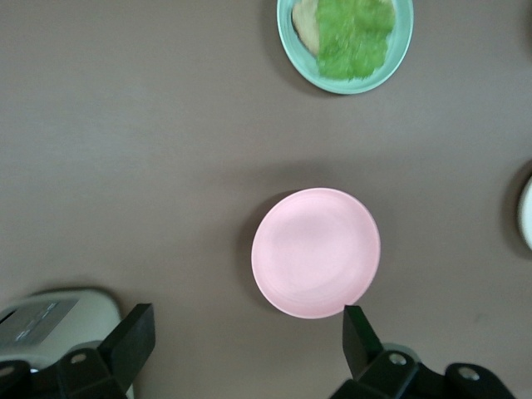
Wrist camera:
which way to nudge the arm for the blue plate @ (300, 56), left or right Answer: Right
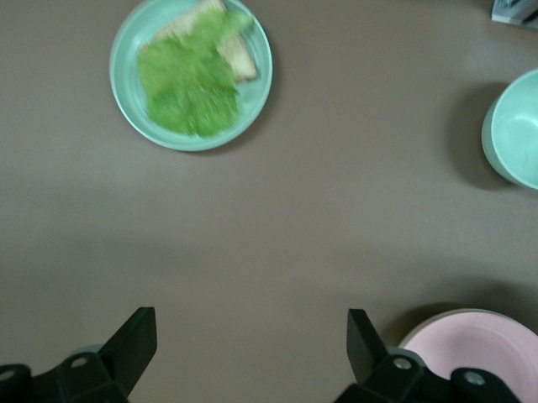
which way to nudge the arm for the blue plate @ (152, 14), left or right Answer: Left
